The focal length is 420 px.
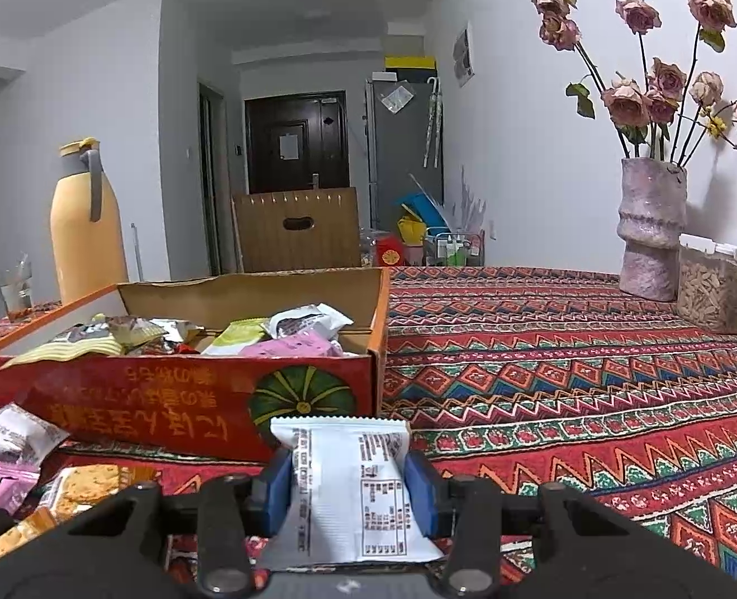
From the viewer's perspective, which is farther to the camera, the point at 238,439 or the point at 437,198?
the point at 437,198

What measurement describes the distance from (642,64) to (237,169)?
434.3cm

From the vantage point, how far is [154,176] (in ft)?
8.319

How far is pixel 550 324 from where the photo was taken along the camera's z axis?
0.457 meters

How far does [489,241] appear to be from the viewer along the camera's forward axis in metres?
1.986

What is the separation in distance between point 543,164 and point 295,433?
4.739 feet

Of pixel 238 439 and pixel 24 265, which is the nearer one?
pixel 238 439

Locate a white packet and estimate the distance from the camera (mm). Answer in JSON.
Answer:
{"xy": [348, 460], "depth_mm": 119}

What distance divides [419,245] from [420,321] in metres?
1.882

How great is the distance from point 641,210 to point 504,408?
1.680 feet

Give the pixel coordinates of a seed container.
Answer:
(711,288)

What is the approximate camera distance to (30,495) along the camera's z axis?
0.560 feet

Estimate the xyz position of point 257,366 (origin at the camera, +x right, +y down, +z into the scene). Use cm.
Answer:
(-5.6, 3.3, 20.2)

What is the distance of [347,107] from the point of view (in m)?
4.529

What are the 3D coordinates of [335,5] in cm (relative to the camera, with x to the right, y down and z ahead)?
(-25.6, -270.9, 309.6)

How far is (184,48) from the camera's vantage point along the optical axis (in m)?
2.714

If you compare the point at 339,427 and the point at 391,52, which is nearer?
the point at 339,427

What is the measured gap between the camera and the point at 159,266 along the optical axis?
2697 mm

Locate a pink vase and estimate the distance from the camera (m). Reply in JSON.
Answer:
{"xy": [651, 232], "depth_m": 0.560}

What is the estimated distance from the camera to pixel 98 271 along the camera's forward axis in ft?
2.001
